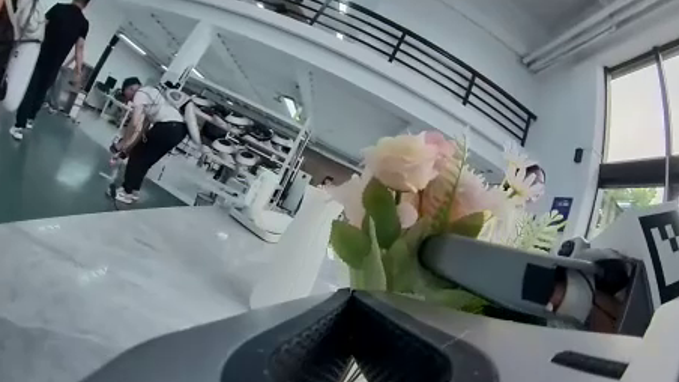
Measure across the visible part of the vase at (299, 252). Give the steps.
Actual size ≈ 8.1 cm
Edge pixels: (279, 242), (322, 265)
Size in the image = √((322 - 279)² + (265 - 242)²) = 49 px
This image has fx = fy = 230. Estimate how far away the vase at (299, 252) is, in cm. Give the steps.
Depth = focal length × actual size / size in the image = 230 × 8.1 / 49 = 38.0 cm
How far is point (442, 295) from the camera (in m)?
0.130
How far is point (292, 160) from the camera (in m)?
2.995
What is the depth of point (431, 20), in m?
3.342
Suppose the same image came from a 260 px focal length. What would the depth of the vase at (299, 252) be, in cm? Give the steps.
Depth = focal length × actual size / size in the image = 260 × 8.1 / 49 = 43.0 cm
